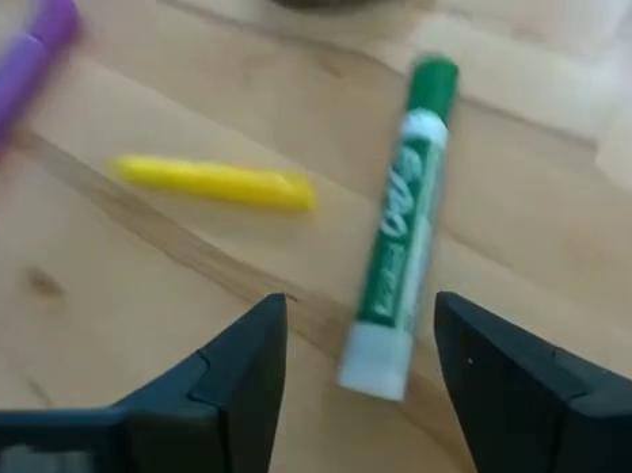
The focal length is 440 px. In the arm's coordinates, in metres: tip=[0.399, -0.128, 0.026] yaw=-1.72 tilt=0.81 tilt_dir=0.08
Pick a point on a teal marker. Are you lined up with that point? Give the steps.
Teal marker: pixel (376, 361)
Spot straight below the gripper: (378, 331)
Offset right in the image ≈ -0.001 m
Offset up in the image ≈ -0.007 m
Image right, in the arm's axes = (cos(yaw), sin(yaw)) = (cos(-1.72), sin(-1.72)) = (-0.149, -0.989)
Image up, in the arm's axes = (-sin(yaw), cos(yaw)) = (0.989, -0.149)
Move = offset right × image right + offset up × image up = -0.001 × (-0.149, -0.989) + (-0.007) × (0.989, -0.149) = (-0.007, 0.002) m
Target = tip + move = (0.399, -0.128) + (-0.007, 0.002) = (0.392, -0.126) m
Distance to move = √((-0.007)² + 0.002²) = 0.007 m
Lined up (within 0.02 m)? 0.007 < 0.02, so yes
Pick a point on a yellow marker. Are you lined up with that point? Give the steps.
Yellow marker: pixel (255, 187)
Spot straight below the gripper: (378, 331)
Offset right in the image ≈ -0.042 m
Offset up in the image ≈ 0.055 m
Image right, in the arm's axes = (cos(yaw), sin(yaw)) = (cos(-1.72), sin(-1.72)) = (-0.149, -0.989)
Image up, in the arm's axes = (-sin(yaw), cos(yaw)) = (0.989, -0.149)
Move = offset right × image right + offset up × image up = -0.042 × (-0.149, -0.989) + 0.055 × (0.989, -0.149) = (0.061, 0.033) m
Target = tip + move = (0.399, -0.128) + (0.061, 0.033) = (0.460, -0.095) m
Distance to move = √(0.061² + 0.033²) = 0.069 m
Lined up (within 0.02 m)? 0.069 ≥ 0.02, so no
